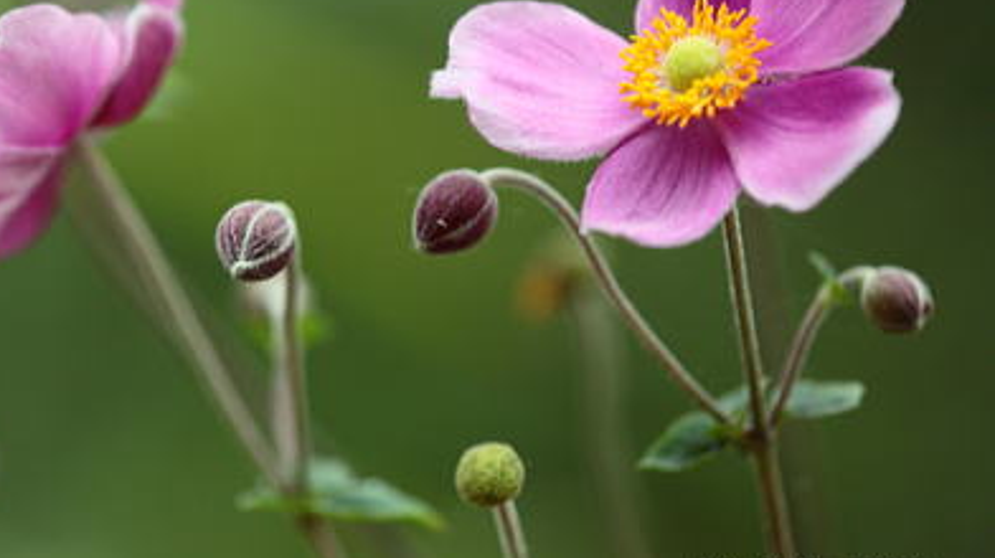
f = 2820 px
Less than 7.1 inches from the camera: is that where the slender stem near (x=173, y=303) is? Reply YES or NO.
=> NO
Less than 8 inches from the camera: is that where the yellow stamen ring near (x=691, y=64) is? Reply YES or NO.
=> NO
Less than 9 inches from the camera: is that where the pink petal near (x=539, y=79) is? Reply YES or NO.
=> NO
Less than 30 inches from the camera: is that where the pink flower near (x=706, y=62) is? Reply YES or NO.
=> YES
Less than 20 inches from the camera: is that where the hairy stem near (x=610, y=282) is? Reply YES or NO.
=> YES
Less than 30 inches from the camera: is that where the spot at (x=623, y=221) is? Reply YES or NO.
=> YES
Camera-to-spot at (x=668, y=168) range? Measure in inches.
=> 13.0 inches
